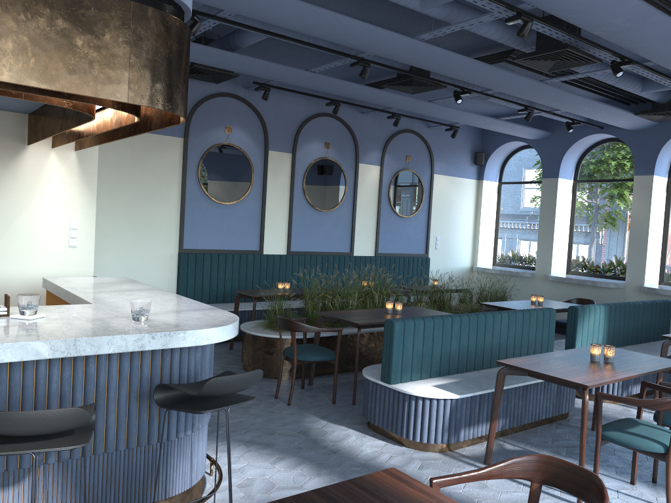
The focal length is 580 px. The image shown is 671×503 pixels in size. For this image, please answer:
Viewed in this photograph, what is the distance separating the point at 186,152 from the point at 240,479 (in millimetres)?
5083

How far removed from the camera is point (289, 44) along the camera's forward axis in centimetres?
737

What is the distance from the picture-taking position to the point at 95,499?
2862 mm

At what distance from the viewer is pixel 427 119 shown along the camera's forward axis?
10.5m

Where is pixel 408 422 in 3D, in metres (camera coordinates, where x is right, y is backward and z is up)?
(0.55, -4.36, -1.28)

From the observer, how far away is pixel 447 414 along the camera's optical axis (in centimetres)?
430

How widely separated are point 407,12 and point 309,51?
6.35ft

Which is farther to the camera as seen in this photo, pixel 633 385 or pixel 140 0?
pixel 633 385

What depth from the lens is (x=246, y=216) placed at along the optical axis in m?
8.39

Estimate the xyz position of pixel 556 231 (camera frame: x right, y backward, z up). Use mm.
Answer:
(3866, -10159, 349)

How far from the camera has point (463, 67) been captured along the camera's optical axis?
6191 mm

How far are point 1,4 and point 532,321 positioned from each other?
480 cm

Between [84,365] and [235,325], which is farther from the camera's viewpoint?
[235,325]

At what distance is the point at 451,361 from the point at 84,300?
2.89 metres

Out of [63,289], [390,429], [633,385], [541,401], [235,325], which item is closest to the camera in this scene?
[235,325]

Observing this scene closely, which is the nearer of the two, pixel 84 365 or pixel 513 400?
pixel 84 365

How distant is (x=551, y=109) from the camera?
29.5 ft

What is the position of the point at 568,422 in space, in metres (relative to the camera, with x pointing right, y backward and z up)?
(2.09, -5.22, -1.54)

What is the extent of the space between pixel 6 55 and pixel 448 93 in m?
7.88

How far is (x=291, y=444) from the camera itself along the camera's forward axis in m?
4.34

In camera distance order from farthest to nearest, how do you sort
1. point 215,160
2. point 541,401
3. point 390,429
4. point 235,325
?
point 215,160 > point 541,401 > point 390,429 > point 235,325

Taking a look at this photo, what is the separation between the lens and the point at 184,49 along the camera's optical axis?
3.17m

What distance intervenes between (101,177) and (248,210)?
6.76 feet
